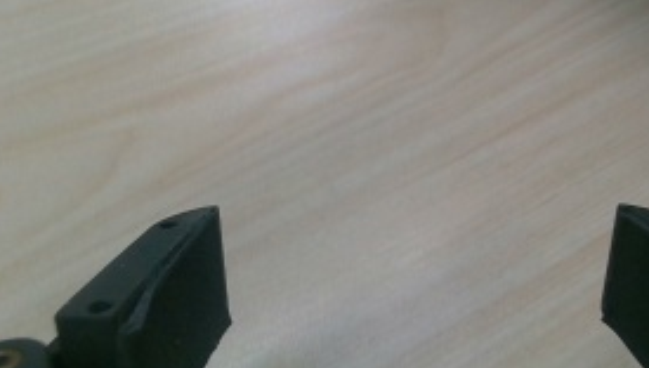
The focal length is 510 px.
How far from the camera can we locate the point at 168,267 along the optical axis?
0.079m

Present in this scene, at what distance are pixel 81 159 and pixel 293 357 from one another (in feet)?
0.314

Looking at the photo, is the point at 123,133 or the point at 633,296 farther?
the point at 123,133

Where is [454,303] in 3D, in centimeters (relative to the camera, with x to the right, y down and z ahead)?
(3.7, 3.4, 14.1)

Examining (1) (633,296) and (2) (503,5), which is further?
(2) (503,5)

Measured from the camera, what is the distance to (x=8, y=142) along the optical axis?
0.177m

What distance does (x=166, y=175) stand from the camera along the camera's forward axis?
16.8 cm

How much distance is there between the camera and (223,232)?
6.12 inches

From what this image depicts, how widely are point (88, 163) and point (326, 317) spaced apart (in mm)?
93

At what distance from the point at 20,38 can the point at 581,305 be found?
217 mm

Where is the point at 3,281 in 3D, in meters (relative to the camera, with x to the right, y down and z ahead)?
(-0.089, 0.028, 0.149)

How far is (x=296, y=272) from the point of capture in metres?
0.148

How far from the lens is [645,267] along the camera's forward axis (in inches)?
3.25

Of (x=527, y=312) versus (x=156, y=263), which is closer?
(x=156, y=263)

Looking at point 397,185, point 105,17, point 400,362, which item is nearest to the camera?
point 400,362

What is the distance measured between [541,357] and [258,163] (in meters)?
0.103

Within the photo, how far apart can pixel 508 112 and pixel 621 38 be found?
0.066 meters

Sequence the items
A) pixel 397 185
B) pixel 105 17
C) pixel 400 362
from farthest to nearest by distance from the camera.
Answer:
pixel 105 17 > pixel 397 185 > pixel 400 362

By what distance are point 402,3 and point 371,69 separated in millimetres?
40

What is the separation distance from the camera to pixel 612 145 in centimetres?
17.0

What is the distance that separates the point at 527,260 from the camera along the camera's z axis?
14.8 centimetres

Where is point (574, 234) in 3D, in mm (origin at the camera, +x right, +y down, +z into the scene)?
(77, 16, 152)

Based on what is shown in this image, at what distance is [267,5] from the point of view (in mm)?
211
